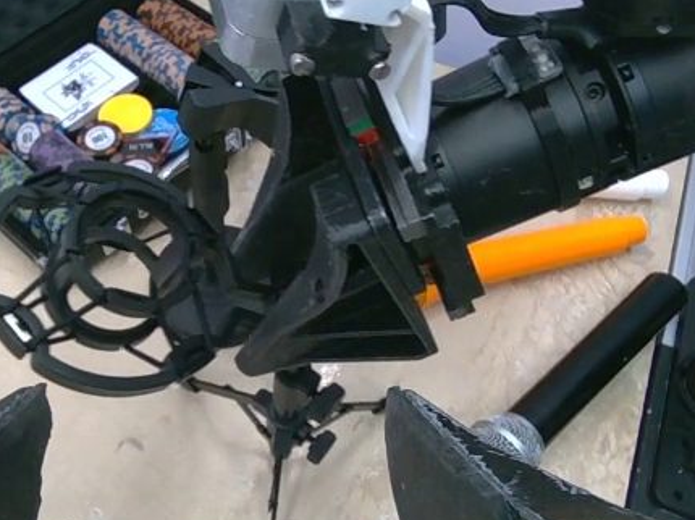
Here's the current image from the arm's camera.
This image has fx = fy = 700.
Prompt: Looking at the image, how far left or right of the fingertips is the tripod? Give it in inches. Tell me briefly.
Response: For the tripod: 1.2 inches right.

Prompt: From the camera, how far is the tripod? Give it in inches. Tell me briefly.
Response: Looks like 15.7 inches.

